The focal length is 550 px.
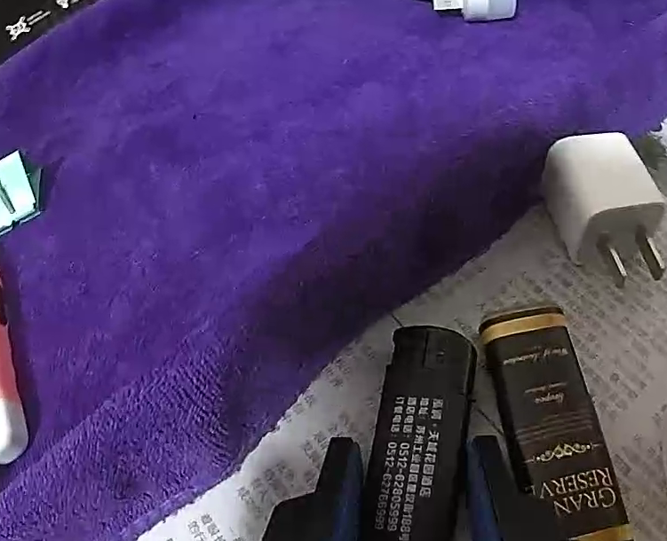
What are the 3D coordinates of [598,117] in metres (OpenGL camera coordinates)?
(0.080, 0.049, -0.149)

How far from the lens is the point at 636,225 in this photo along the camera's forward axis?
5.22 inches

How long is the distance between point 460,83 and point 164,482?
166 millimetres

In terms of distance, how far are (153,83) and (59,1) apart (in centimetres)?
15.4

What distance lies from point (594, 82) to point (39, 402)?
0.624 ft

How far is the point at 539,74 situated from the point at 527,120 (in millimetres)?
76

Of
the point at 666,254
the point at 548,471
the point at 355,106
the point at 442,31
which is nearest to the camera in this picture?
the point at 548,471

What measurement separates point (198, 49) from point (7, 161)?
0.335 ft

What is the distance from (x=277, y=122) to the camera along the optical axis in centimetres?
19.4

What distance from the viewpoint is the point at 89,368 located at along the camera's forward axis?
0.486 ft

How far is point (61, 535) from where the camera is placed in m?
0.103

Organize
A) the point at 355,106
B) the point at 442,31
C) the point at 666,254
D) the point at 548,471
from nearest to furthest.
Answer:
the point at 548,471 < the point at 666,254 < the point at 355,106 < the point at 442,31

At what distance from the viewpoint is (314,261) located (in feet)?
0.377

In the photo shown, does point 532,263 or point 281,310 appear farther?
point 532,263

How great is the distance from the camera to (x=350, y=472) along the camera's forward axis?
4.25 inches

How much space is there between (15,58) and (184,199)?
13.5 cm

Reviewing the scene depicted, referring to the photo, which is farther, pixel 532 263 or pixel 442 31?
pixel 442 31

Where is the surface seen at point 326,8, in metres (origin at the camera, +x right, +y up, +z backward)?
(-0.007, 0.126, -0.242)

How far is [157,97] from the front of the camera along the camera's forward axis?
0.721ft

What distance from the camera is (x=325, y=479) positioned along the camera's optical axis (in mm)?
102

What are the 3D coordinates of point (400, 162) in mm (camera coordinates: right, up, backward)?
(21, 35, -172)

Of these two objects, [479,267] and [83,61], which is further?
[83,61]

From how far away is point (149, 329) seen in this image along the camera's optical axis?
0.497 ft
